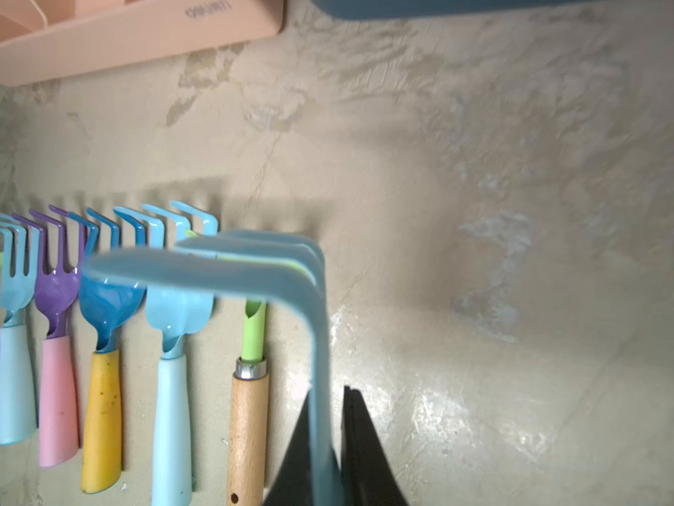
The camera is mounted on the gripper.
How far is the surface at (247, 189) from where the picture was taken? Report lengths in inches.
approximately 7.7 inches
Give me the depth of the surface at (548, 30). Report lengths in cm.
approximately 13.5 centimetres
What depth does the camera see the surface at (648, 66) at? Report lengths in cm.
approximately 12.3 centimetres
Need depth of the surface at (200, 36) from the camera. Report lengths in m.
approximately 0.187 metres
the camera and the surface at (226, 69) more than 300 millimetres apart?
nope
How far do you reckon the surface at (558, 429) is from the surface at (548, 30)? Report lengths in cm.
approximately 17.7 centimetres
